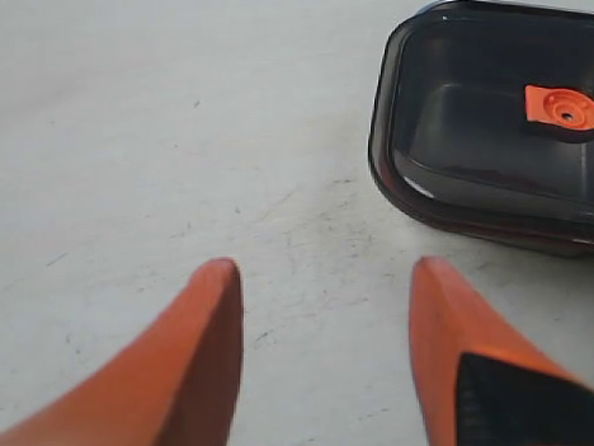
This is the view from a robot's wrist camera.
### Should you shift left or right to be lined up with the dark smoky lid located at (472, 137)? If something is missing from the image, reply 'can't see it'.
right

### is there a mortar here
no

